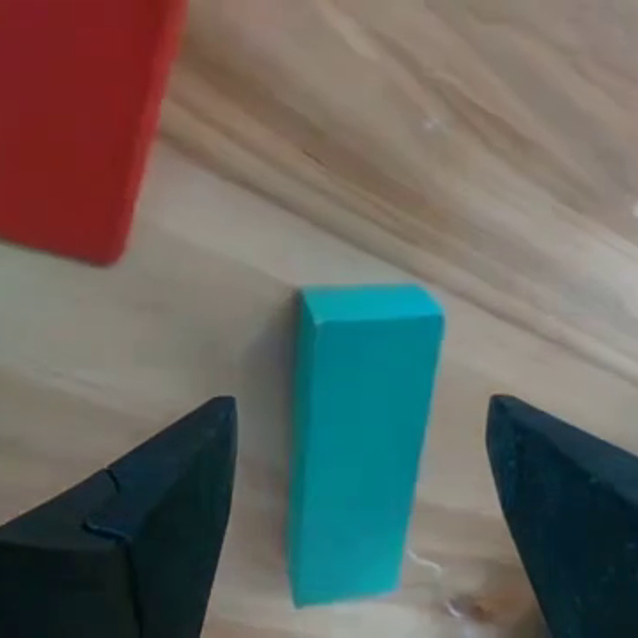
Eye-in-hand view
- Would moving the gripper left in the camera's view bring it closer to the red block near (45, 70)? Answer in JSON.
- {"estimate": "yes"}
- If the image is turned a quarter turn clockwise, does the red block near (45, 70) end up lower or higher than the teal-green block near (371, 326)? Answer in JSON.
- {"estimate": "higher"}
